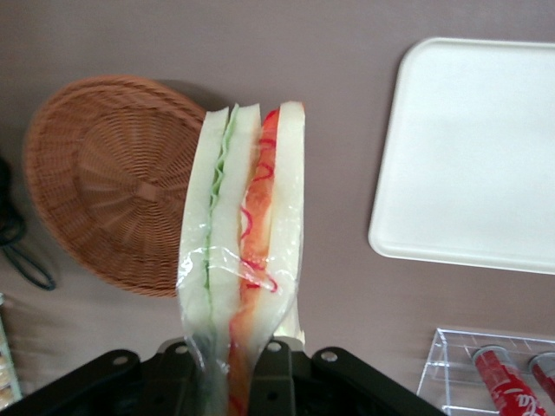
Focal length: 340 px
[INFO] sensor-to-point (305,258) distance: 48.7 centimeters
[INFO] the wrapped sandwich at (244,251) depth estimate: 12.3 centimeters
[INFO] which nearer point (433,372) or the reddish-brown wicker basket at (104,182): The reddish-brown wicker basket at (104,182)
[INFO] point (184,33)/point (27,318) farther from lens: Point (27,318)
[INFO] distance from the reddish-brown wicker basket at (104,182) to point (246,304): 41.5 centimeters
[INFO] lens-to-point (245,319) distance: 11.5 centimeters
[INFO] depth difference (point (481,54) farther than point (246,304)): 23.4 centimeters
